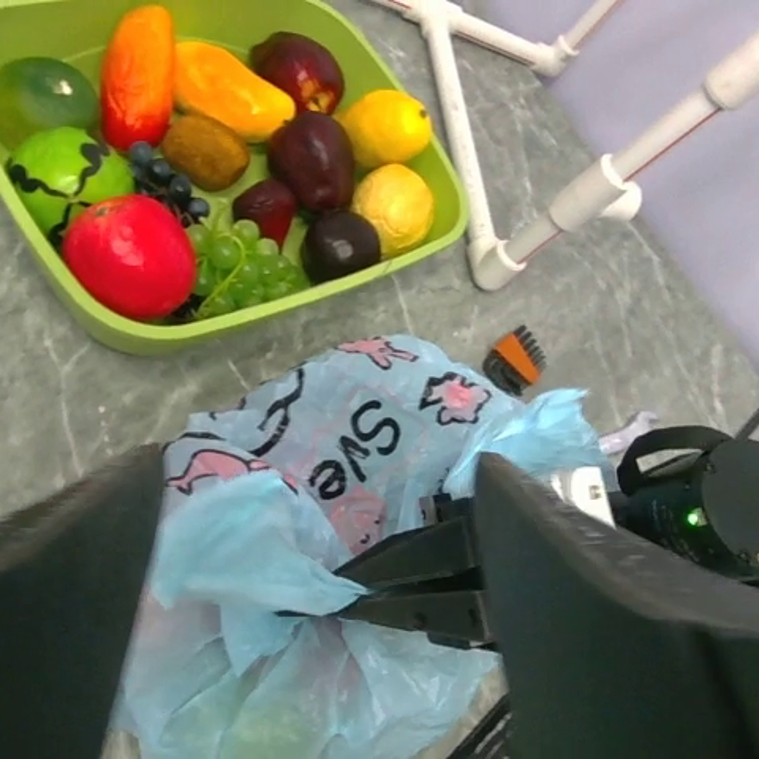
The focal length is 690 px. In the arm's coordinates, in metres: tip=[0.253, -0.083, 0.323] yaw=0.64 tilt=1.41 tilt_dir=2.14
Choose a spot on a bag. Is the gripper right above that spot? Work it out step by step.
Bag: at (266, 679)
Where the gripper would land: (118, 648)
Error right in the picture: about 0.062 m
Error up in the picture: about -0.022 m
Picture right, in the arm's axes = (cos(yaw), sin(yaw)) = (cos(0.64), sin(0.64)) = (0.802, 0.597)
Picture up, in the arm's axes = (-sin(yaw), cos(yaw)) = (-0.597, 0.802)
Move = error right * picture right + error up * picture up = 0.062 * (0.802, 0.597) + (-0.022) * (-0.597, 0.802) = (0.063, 0.019) m
New position = tip + move = (0.253, -0.083) + (0.063, 0.019) = (0.316, -0.064) m
Distance to move = sqrt(0.063^2 + 0.019^2) = 0.066 m
Lined up (within 0.02 m)? 0.066 >= 0.02, so no
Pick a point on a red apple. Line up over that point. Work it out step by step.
Red apple: at (127, 241)
Where the gripper would land: (118, 648)
Error right in the picture: about -0.044 m
Error up in the picture: about 0.205 m
Picture right, in the arm's axes = (cos(yaw), sin(yaw)) = (cos(0.64), sin(0.64)) = (0.802, 0.597)
Picture up, in the arm's axes = (-sin(yaw), cos(yaw)) = (-0.597, 0.802)
Move = error right * picture right + error up * picture up = -0.044 * (0.802, 0.597) + 0.205 * (-0.597, 0.802) = (-0.158, 0.138) m
New position = tip + move = (0.253, -0.083) + (-0.158, 0.138) = (0.095, 0.055) m
Distance to move = sqrt((-0.158)^2 + 0.138^2) = 0.210 m
Lined up before the move (within 0.02 m)? 0.210 >= 0.02, so no
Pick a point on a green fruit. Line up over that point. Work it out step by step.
Green fruit: at (43, 95)
Where the gripper would land: (118, 648)
Error right in the picture: about -0.117 m
Error up in the picture: about 0.340 m
Picture right, in the arm's axes = (cos(yaw), sin(yaw)) = (cos(0.64), sin(0.64)) = (0.802, 0.597)
Picture up, in the arm's axes = (-sin(yaw), cos(yaw)) = (-0.597, 0.802)
Move = error right * picture right + error up * picture up = -0.117 * (0.802, 0.597) + 0.340 * (-0.597, 0.802) = (-0.297, 0.203) m
New position = tip + move = (0.253, -0.083) + (-0.297, 0.203) = (-0.044, 0.120) m
Distance to move = sqrt((-0.297)^2 + 0.203^2) = 0.360 m
Lined up before the move (within 0.02 m)? 0.360 >= 0.02, so no
